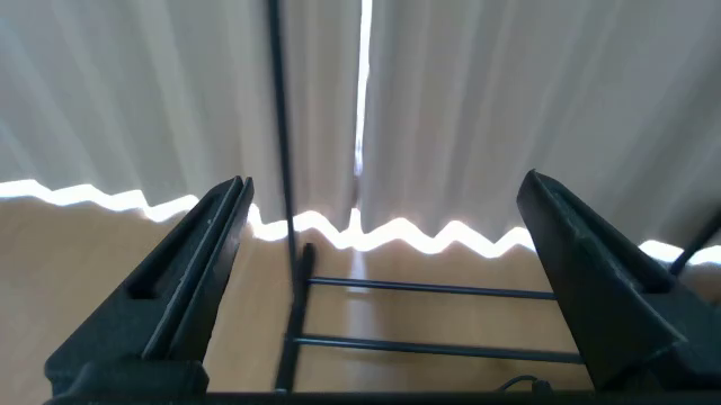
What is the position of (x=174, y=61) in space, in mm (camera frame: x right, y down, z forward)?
(-388, -292, 773)

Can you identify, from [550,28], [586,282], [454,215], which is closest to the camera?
[586,282]

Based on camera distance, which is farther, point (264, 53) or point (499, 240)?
point (499, 240)

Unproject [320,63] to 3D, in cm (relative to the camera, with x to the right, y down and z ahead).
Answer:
(-7.7, -28.7, 77.6)

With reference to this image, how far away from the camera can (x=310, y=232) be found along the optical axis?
3.408 feet

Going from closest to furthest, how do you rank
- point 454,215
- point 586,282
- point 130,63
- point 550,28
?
point 586,282 → point 550,28 → point 130,63 → point 454,215

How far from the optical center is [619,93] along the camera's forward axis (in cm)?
73.8

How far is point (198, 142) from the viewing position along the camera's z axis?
903mm

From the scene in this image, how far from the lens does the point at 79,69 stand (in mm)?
809

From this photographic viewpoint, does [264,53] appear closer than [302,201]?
Yes

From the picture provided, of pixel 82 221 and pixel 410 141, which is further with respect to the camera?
pixel 82 221

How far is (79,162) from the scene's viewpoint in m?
1.01

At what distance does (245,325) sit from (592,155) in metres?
0.88

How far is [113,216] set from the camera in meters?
1.05

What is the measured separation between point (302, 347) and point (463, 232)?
1.757 feet

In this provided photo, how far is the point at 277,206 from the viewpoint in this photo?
1.00m

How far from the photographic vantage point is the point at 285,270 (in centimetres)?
93.6

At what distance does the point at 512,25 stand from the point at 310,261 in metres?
0.68

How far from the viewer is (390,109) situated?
801 millimetres

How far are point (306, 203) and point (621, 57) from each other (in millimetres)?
785

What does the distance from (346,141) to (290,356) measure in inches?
18.88

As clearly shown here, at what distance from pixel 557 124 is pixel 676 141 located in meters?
0.27

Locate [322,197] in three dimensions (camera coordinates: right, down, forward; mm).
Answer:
(-94, -4, 1004)
